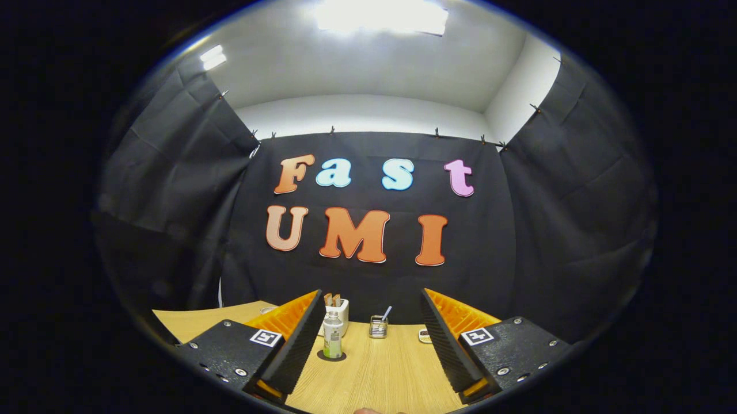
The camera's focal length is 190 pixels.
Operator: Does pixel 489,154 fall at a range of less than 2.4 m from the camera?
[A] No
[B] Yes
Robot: [B]
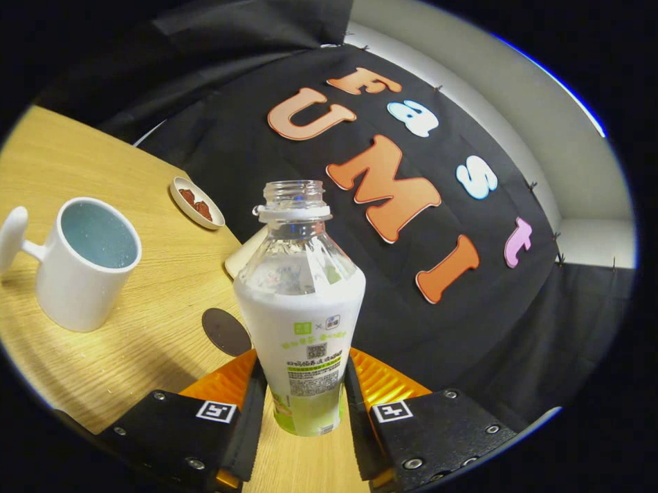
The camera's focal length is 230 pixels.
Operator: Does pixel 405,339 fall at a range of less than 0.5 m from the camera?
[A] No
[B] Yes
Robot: [A]
